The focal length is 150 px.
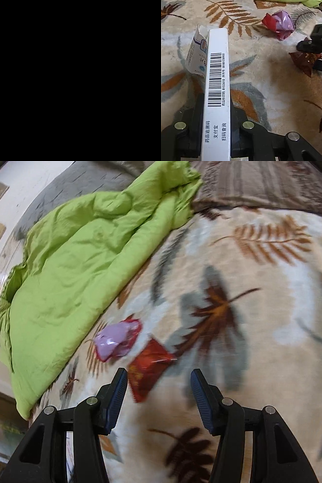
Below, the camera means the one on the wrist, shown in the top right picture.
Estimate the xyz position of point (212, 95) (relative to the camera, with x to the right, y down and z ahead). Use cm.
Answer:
(-1.6, 0.8, 8.0)

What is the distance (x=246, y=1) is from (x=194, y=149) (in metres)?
0.364

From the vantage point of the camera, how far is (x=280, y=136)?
0.080 metres

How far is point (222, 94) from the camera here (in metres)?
0.081

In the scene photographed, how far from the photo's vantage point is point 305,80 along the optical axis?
217 mm

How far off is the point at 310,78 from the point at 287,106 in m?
0.081

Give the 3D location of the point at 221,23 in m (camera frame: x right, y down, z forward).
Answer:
(-0.034, -0.102, 0.249)

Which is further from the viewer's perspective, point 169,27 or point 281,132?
point 169,27

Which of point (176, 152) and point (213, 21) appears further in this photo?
point (213, 21)

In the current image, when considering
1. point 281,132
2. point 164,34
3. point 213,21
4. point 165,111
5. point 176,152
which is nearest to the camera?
point 176,152

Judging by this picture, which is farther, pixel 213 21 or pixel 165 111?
pixel 213 21

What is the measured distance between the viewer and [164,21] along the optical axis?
21.1 cm

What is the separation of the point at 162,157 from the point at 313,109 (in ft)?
0.615

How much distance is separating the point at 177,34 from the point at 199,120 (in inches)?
6.50

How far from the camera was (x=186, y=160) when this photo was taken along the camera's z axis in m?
0.109

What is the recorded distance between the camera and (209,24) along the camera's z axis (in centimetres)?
23.8

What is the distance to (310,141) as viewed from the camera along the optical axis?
0.498ft

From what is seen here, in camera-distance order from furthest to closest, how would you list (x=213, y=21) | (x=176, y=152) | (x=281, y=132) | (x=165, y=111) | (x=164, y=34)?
(x=213, y=21) → (x=164, y=34) → (x=281, y=132) → (x=165, y=111) → (x=176, y=152)

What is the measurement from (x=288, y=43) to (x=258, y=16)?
0.318ft

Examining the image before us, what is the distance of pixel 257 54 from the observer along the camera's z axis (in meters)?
0.219

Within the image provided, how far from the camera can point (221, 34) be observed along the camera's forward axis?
0.332 feet

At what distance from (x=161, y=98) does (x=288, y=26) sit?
0.214m

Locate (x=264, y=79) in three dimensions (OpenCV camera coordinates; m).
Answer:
(0.031, -0.001, 0.194)
